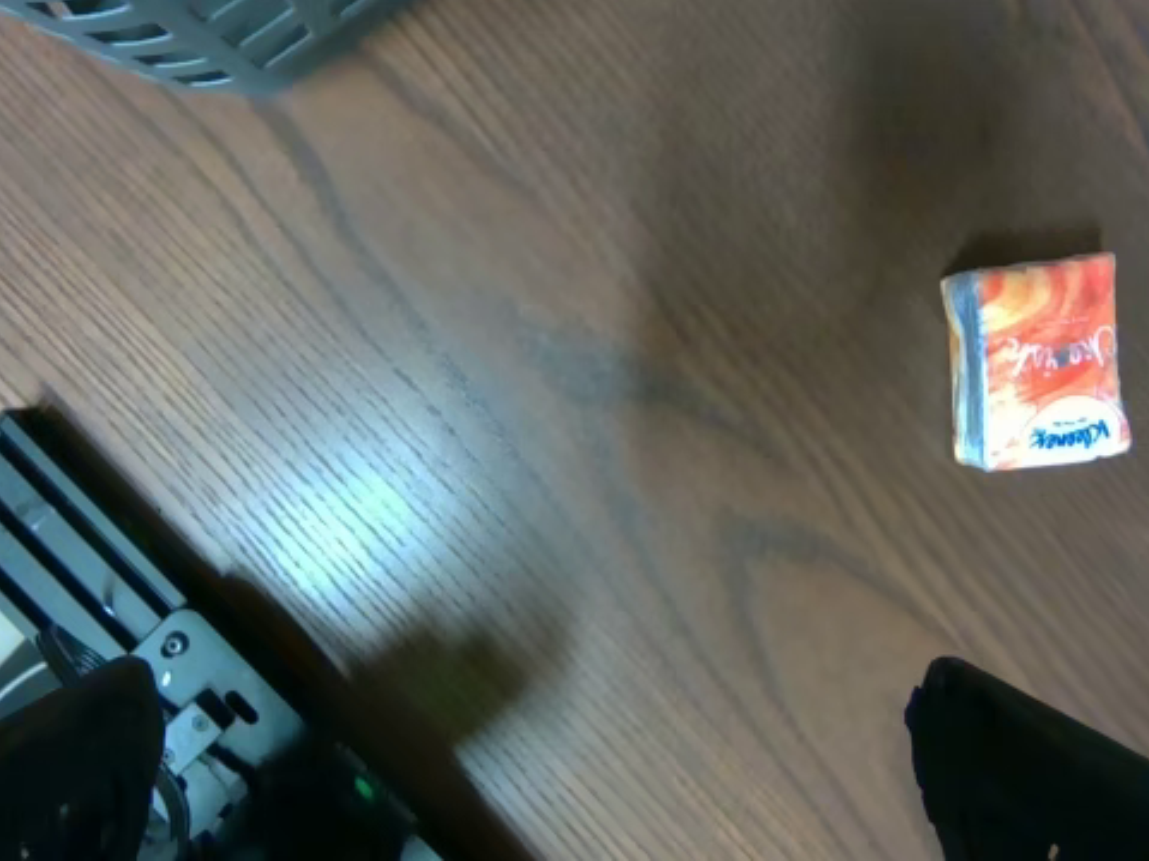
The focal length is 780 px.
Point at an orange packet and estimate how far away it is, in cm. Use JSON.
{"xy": [1032, 310], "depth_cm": 26.9}
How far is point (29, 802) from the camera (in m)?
0.07
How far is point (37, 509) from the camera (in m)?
0.31
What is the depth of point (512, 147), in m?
0.31
